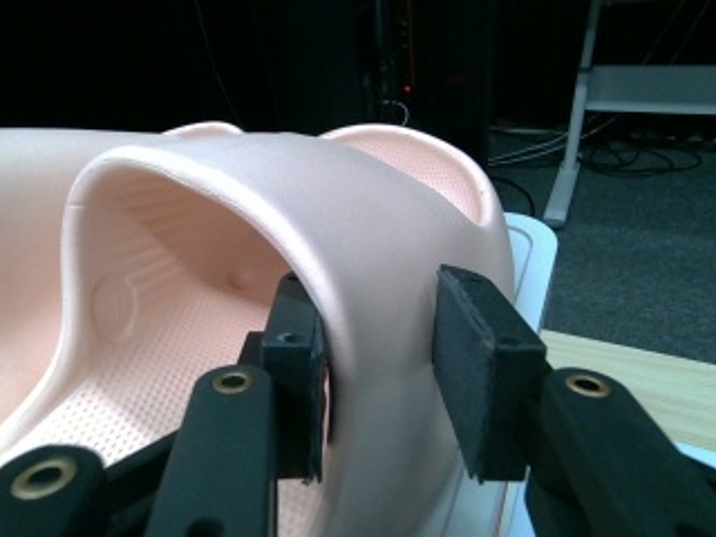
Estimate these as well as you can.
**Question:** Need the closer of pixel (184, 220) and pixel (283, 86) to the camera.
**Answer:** pixel (184, 220)

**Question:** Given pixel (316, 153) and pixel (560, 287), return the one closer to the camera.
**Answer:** pixel (316, 153)

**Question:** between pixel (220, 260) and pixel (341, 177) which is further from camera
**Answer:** pixel (220, 260)

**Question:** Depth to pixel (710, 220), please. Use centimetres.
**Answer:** approximately 155 centimeters

